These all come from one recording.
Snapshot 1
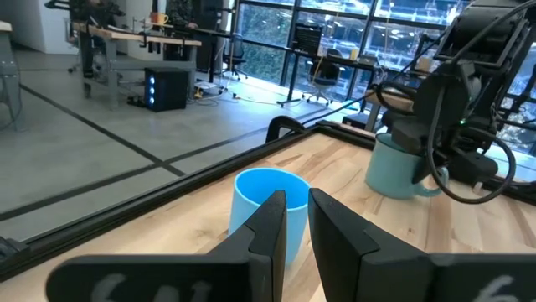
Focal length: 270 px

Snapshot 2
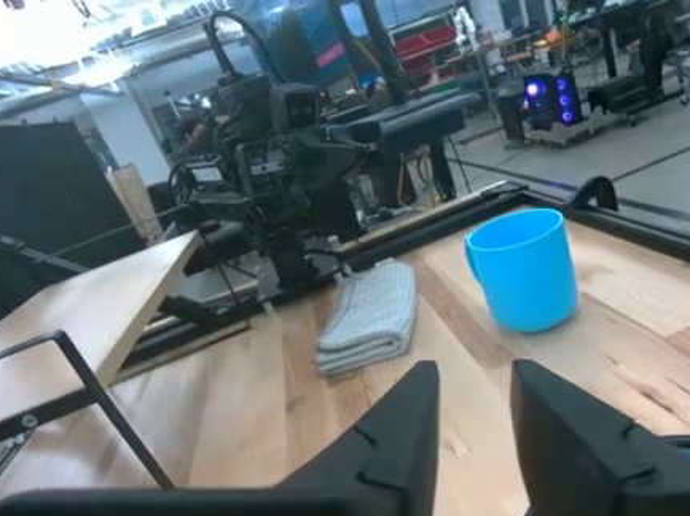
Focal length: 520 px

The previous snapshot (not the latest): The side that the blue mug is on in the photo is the right.
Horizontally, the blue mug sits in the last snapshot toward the right.
